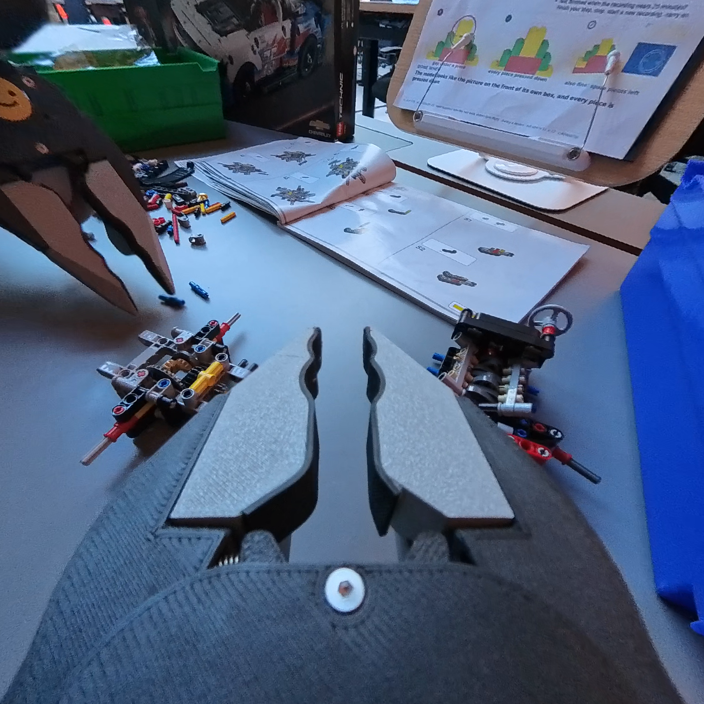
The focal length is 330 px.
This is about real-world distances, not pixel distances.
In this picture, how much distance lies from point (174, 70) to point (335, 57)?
0.239 m

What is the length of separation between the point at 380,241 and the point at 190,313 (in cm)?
20.0

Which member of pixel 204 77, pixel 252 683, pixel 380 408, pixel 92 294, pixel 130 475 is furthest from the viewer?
pixel 204 77

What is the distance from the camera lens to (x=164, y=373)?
0.633 feet

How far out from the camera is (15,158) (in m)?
0.205

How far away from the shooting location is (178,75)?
50.0cm

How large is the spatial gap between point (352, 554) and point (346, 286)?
21.8 cm

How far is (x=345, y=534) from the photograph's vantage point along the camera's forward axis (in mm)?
161

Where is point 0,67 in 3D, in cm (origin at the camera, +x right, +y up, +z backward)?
(-21.7, 17.5, -20.4)

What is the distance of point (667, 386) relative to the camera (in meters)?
0.191

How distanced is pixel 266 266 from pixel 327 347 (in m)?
0.125

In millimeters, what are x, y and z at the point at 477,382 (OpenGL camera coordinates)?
(73, -18, -194)

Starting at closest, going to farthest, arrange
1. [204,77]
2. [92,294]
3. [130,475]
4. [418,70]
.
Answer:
[130,475] → [92,294] → [418,70] → [204,77]

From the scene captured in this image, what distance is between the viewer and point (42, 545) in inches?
5.96

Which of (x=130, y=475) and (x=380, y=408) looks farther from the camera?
(x=130, y=475)

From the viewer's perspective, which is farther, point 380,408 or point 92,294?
point 92,294

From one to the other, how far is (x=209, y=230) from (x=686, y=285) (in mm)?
404

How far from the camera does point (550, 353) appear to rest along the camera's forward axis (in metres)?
0.189

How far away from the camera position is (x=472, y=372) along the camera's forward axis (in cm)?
20.3

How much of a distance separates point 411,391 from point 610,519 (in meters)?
0.157

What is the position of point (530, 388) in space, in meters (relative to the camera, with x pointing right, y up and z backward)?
(0.118, -0.025, -0.221)

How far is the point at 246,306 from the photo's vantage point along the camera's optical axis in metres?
0.280

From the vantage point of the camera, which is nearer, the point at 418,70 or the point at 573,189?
the point at 418,70
